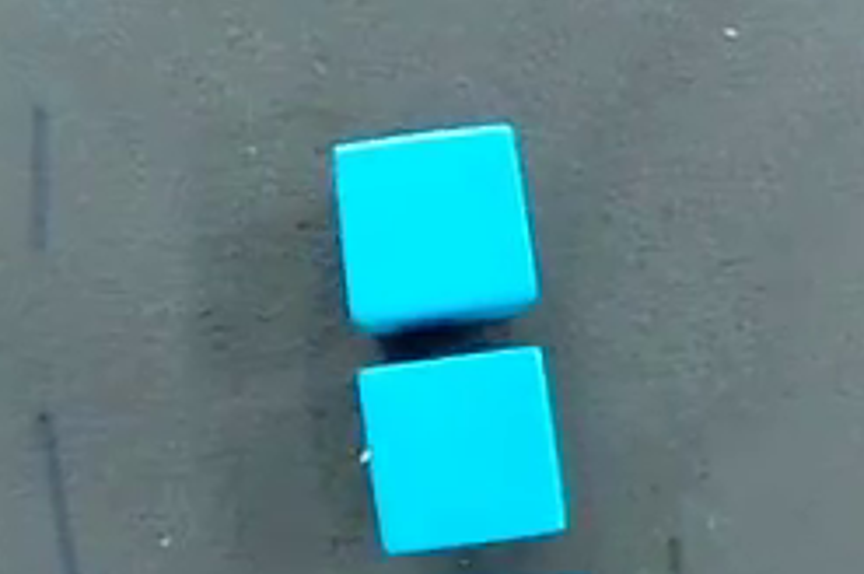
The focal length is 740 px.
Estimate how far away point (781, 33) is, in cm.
15.7
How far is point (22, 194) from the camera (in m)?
0.14
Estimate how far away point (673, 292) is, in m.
0.15
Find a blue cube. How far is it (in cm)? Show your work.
Pixel: (435, 232)
Edge pixels: (339, 241), (527, 217)
Span in the image = √((527 - 339)² + (241 - 217)²) = 190 px
True span ≈ 3.1 cm
Distance from the camera = focal length × true span / span in the image = 740 × 3.1 / 190 = 12.1 cm
